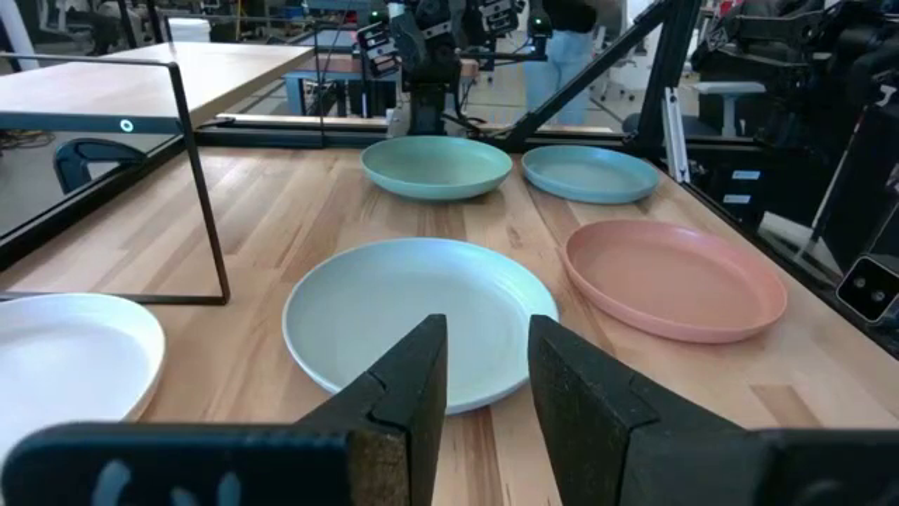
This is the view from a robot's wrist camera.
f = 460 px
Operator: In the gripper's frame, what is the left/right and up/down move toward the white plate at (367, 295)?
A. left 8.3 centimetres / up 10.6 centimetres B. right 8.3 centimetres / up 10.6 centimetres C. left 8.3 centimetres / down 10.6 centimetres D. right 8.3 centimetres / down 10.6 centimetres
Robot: C
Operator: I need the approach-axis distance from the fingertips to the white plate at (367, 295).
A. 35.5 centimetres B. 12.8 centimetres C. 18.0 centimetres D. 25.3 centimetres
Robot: D
